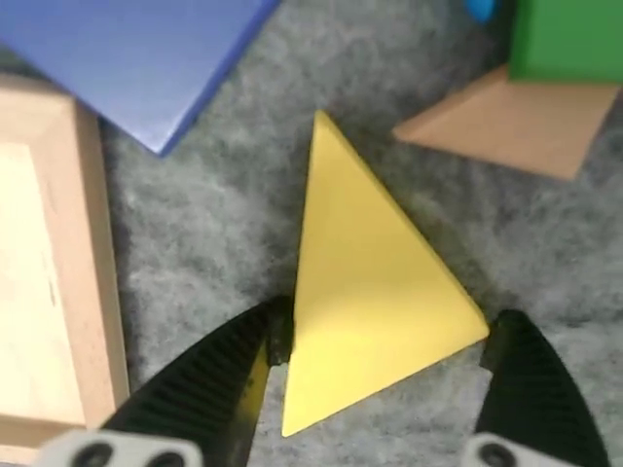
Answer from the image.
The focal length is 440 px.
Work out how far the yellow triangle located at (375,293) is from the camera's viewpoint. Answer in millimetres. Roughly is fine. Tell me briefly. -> 106 mm or so.
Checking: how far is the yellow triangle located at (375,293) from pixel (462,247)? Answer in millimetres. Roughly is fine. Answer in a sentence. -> I'd say 24 mm.
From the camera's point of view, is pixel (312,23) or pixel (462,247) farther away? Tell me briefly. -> Probably pixel (462,247).
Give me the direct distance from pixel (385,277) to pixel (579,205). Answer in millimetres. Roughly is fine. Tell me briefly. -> Best guess: 46 mm.
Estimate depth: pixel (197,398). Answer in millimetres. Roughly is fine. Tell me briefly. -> Around 85 mm.
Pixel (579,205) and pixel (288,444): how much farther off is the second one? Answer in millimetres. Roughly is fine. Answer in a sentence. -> It's 49 mm farther away.
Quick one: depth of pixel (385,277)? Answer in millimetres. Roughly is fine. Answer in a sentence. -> The camera is 104 mm from pixel (385,277).
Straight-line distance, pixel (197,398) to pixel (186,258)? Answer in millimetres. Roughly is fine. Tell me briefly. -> approx 37 mm
